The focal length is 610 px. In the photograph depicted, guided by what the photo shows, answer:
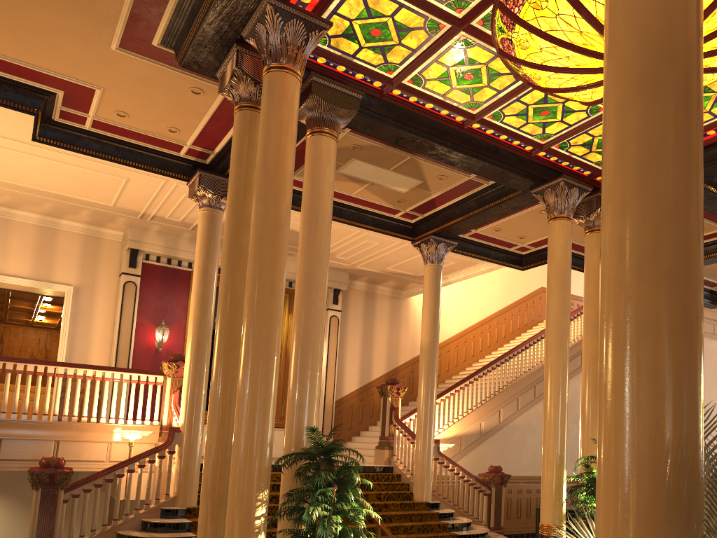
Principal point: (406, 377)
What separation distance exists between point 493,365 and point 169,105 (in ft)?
28.3

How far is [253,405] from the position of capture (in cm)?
528

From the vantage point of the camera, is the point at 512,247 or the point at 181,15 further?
the point at 512,247

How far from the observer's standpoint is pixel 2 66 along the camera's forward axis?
7205mm

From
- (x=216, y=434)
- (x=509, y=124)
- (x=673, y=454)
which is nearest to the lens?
(x=673, y=454)

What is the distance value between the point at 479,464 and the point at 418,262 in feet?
16.4

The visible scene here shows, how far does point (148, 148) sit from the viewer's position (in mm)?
9052

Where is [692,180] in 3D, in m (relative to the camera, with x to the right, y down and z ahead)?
(0.98, -0.68, 2.10)

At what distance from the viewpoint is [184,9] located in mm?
6029

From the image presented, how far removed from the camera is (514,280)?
19946 millimetres

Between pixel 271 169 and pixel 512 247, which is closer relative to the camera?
pixel 271 169

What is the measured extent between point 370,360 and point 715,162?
33.2 feet

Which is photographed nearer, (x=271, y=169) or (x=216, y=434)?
(x=271, y=169)

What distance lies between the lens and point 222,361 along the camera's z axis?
237 inches

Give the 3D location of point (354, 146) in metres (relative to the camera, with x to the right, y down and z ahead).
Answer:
(-0.80, -3.34, 8.82)

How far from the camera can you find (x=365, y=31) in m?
6.31

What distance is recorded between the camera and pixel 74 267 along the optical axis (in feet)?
41.9

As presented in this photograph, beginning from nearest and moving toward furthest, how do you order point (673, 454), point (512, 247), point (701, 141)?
point (673, 454), point (701, 141), point (512, 247)

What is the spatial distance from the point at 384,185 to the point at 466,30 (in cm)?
406

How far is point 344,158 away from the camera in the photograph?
9187mm

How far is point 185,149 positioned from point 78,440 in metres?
4.63

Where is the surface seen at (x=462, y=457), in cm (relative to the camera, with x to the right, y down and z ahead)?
(126, 177, 1343)

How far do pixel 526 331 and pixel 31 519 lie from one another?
1545cm
